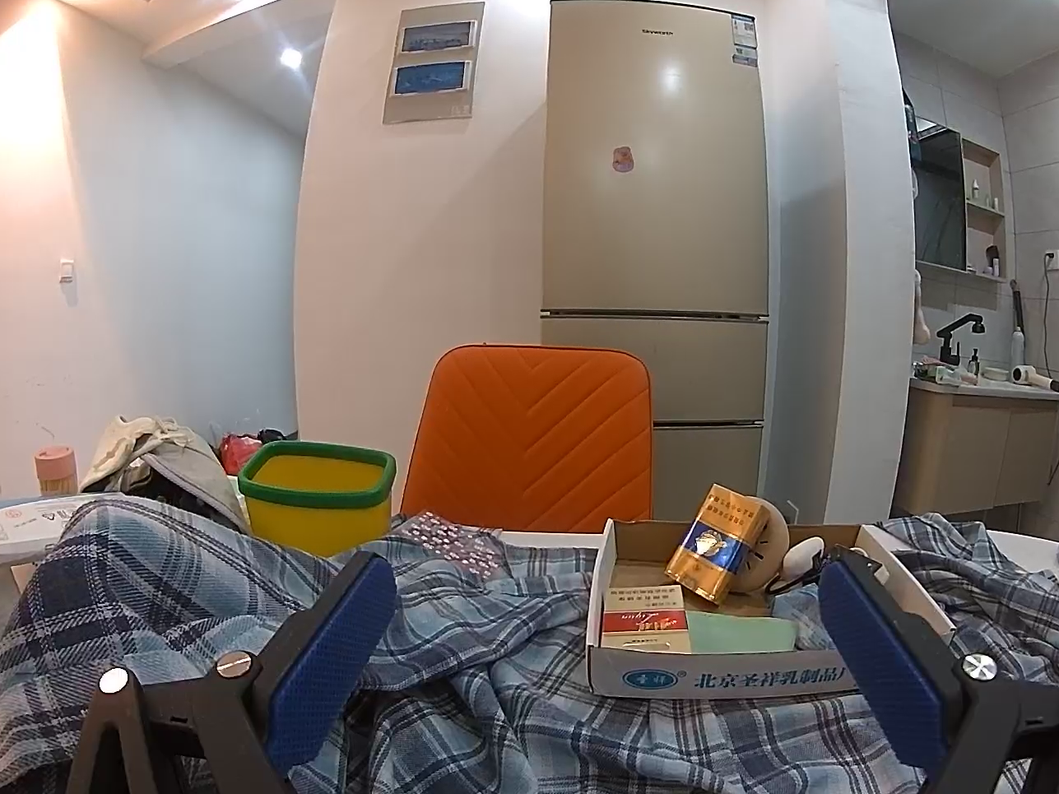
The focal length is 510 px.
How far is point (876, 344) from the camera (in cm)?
120.7
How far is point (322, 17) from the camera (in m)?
1.509
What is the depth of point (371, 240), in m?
1.491
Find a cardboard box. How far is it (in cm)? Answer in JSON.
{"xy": [635, 553], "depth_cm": 43.6}
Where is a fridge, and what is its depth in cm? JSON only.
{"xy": [653, 234], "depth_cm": 105.9}
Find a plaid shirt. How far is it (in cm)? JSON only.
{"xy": [475, 787], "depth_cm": 18.9}
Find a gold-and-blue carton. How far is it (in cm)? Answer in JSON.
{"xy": [703, 564], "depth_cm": 37.7}
